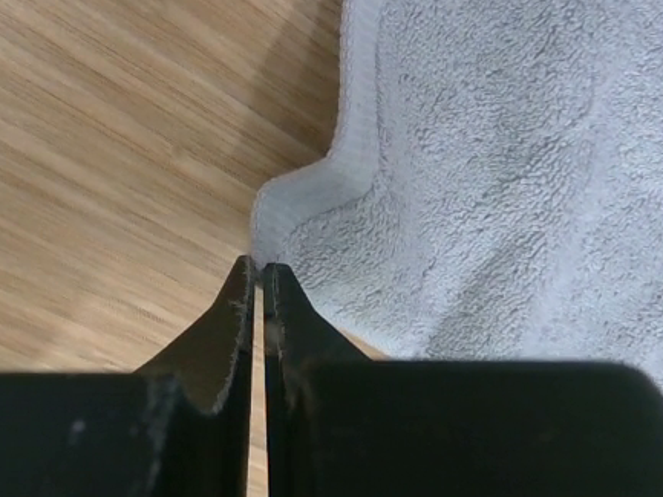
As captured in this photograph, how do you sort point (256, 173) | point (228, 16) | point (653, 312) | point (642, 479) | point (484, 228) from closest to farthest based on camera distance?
point (642, 479) < point (228, 16) < point (256, 173) < point (484, 228) < point (653, 312)

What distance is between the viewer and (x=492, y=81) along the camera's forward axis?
159mm

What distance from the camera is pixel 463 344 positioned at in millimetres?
196

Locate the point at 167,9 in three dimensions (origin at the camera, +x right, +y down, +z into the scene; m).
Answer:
(-0.037, -0.054, 0.131)

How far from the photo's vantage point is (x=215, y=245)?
0.163 meters

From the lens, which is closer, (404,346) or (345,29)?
(345,29)

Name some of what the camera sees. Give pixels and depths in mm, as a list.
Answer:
- grey towel (550,64): 160 mm

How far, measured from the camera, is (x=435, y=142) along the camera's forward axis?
0.535 ft

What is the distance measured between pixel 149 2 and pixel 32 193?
5.6 cm

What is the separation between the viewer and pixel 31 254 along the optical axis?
0.500ft

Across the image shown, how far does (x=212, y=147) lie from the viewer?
0.489 ft

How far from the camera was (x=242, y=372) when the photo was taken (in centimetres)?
9.2

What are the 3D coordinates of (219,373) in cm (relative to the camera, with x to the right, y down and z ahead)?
(-1.5, 1.7, 8.2)

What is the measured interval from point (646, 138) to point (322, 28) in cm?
10.1

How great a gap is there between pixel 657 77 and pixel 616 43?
1.7cm

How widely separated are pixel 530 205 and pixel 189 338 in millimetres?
117

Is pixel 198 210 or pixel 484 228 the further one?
pixel 484 228

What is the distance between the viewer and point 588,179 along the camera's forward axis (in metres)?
0.179
